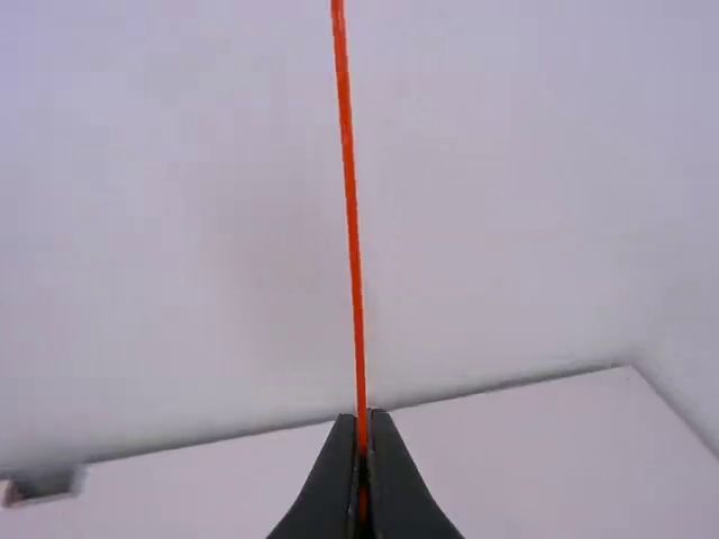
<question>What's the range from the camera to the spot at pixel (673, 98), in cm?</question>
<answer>39.7 centimeters</answer>
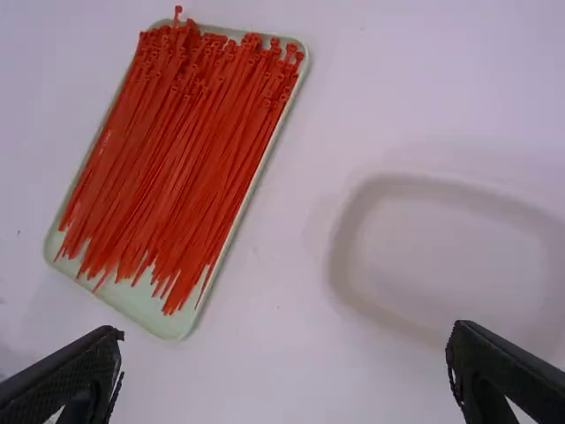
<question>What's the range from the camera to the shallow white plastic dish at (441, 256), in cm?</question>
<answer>31.0 centimeters</answer>
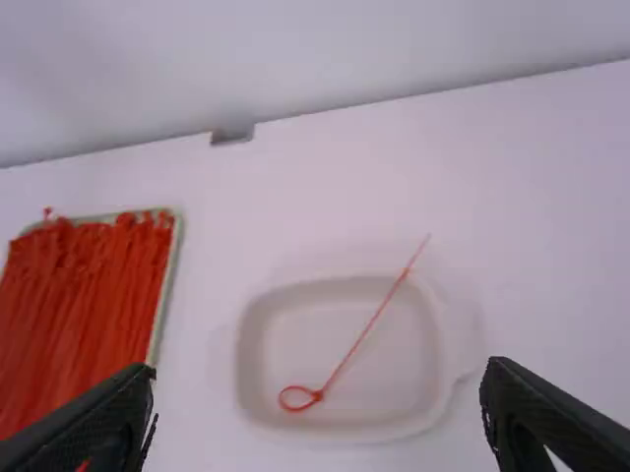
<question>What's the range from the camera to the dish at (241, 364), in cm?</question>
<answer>35.9 centimeters</answer>
